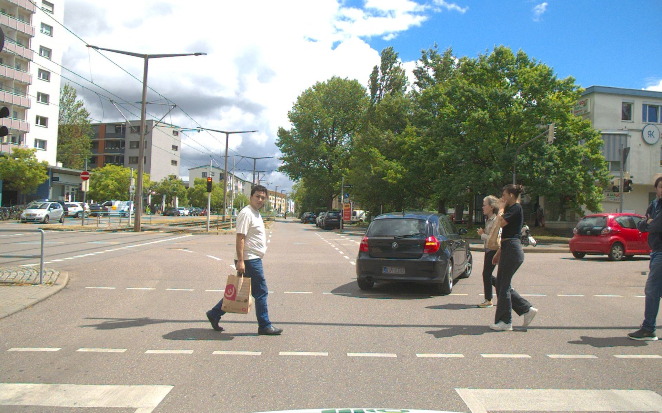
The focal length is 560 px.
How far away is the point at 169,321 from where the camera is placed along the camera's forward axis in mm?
7262

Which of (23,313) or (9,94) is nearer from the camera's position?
(23,313)

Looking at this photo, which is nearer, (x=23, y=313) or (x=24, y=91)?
(x=23, y=313)

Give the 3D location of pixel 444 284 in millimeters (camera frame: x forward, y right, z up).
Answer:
(9637, 1865, -1337)

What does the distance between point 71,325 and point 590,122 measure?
121 feet

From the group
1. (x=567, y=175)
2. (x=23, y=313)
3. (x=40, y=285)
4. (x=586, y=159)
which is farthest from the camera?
(x=586, y=159)

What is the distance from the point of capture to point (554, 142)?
114 feet

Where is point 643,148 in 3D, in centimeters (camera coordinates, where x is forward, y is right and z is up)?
(4156, 2296, 391)

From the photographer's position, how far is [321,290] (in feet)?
33.1

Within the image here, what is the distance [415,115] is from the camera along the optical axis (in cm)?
4705

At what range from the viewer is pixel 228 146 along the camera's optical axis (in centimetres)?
6143

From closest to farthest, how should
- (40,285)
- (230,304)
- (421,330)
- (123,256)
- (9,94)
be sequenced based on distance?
(230,304), (421,330), (40,285), (123,256), (9,94)

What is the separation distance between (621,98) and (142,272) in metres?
39.7

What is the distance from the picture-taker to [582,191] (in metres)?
34.6

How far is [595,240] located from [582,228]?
0.65m

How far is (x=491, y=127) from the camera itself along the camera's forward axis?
3509cm

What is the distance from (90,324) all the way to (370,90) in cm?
7420

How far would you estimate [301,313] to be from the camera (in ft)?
25.9

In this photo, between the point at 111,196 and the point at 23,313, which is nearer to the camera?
the point at 23,313

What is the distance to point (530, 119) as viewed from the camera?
34302 millimetres

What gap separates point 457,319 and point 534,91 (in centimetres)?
3011

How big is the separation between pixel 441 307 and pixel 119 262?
934 cm

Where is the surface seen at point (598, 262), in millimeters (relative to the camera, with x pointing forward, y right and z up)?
(16387, 7699, -1665)
